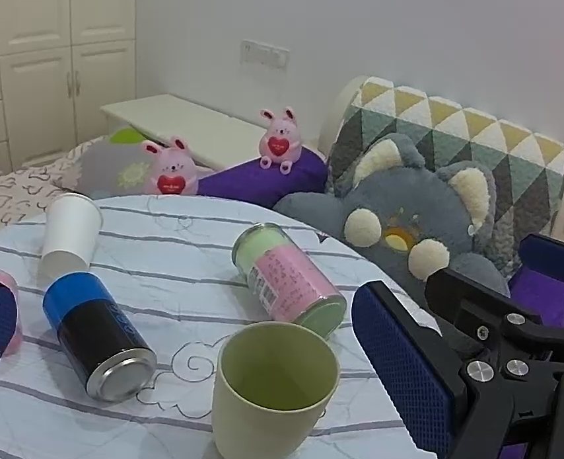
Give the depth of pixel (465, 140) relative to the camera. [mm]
About 973 mm.
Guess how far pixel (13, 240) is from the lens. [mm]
Roughly 437 mm.
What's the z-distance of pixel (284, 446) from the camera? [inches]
I'd estimate 9.7 in.
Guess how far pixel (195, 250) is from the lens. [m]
It's 0.498 m away.
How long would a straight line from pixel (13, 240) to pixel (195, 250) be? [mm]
~238 mm
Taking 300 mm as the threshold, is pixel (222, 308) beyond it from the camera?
yes
